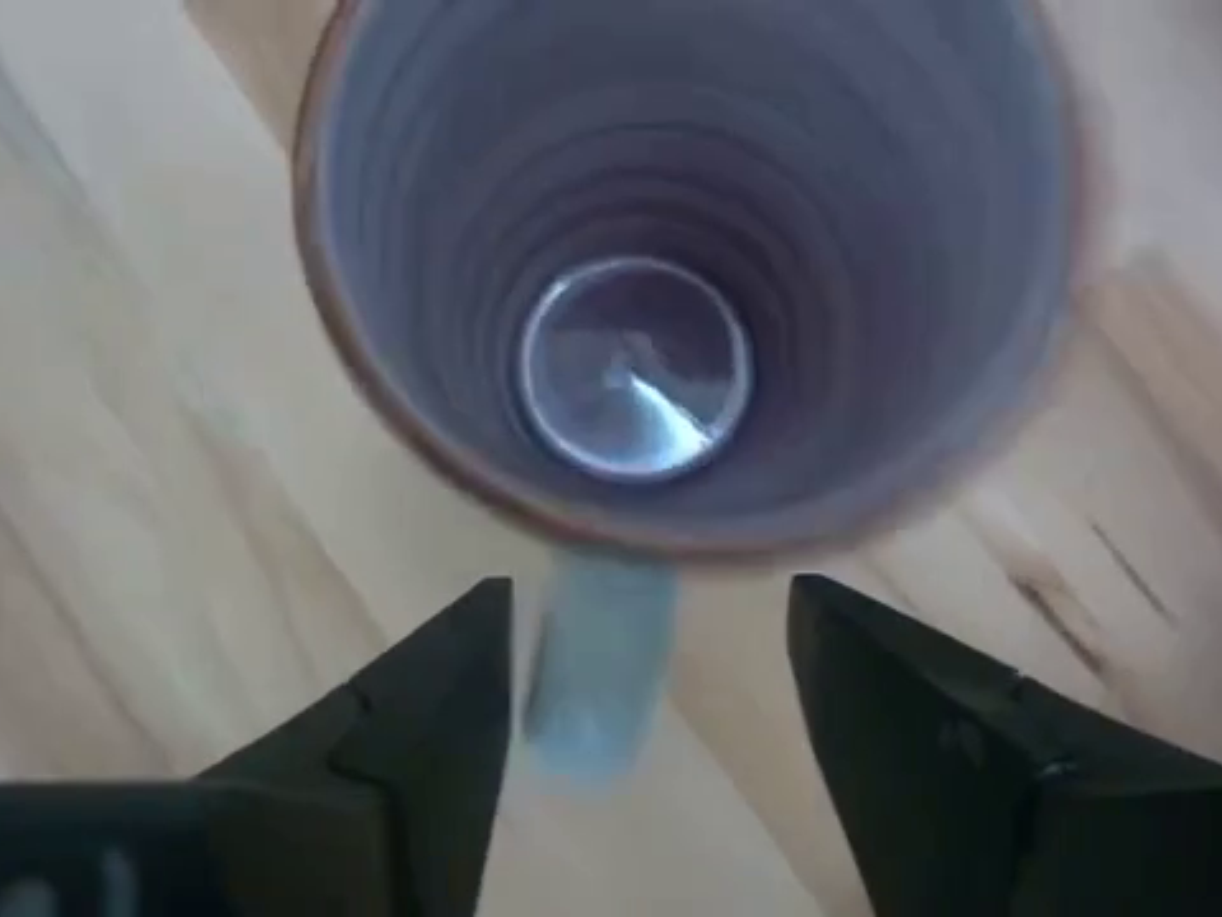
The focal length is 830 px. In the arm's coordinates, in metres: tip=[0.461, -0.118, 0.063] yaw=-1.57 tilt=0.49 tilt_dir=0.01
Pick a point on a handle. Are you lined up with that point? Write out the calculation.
Handle: pixel (596, 658)
Going straight down, the gripper lands at: (622, 592)
Offset right in the picture ≈ -0.005 m
Offset up in the picture ≈ -0.014 m
Picture right, in the arm's axes = (cos(yaw), sin(yaw)) = (cos(-1.57), sin(-1.57)) = (0.001, -1.000)
Picture up, in the arm's axes = (-sin(yaw), cos(yaw)) = (1.000, 0.001)
Move = offset right · picture right + offset up · picture up = -0.005 · (0.001, -1.000) + (-0.014) · (1.000, 0.001) = (-0.014, 0.005) m
New position = tip + move = (0.461, -0.118) + (-0.014, 0.005) = (0.447, -0.113) m
Distance to move = √((-0.014)² + 0.005²) = 0.015 m
Lined up (within 0.02 m)? 0.015 < 0.02, so yes
